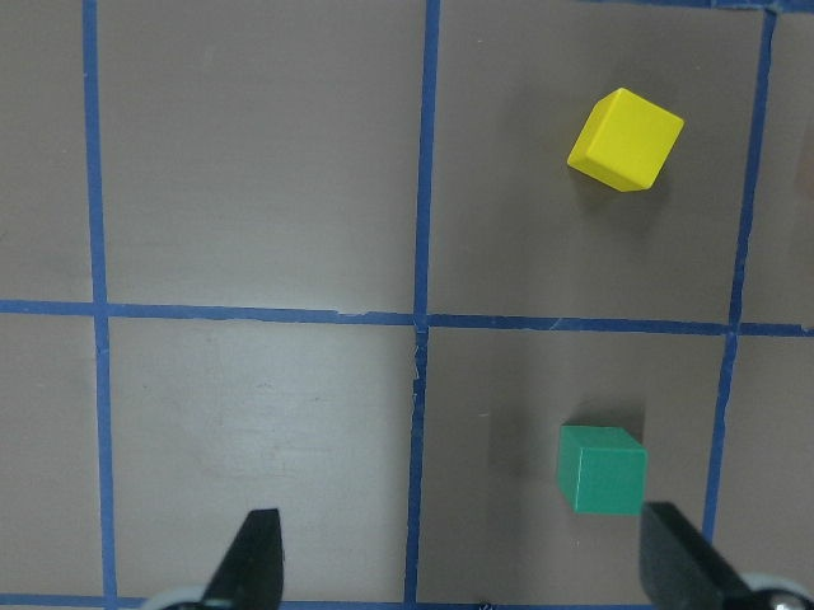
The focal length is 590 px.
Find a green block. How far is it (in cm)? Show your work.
Position in the image: (603, 463)
Edge pixels: (559, 468), (645, 472)
Size in pixels = √((645 − 559)² + (472 − 468)²) = 86 px
True size ≈ 6.3 cm
Depth = focal length × true size / size in pixels = 590 × 6.3 / 86 = 43.2 cm
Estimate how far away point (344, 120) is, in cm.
42.7
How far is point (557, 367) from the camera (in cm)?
45.8
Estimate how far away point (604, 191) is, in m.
0.44
